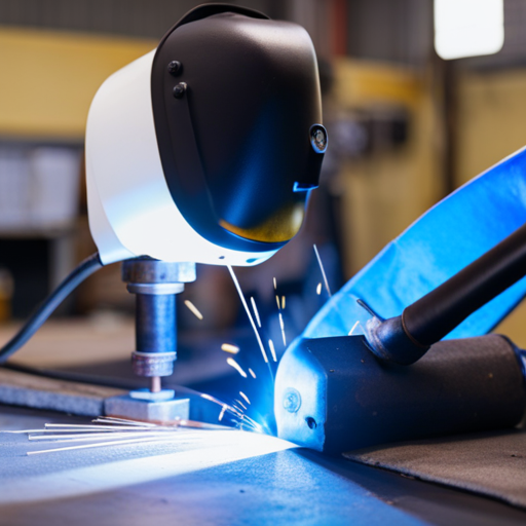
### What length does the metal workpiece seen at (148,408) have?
roughly 0.10 m

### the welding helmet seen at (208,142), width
roughly 0.25 m

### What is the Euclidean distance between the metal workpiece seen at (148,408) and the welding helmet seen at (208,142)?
roughly 0.34 m

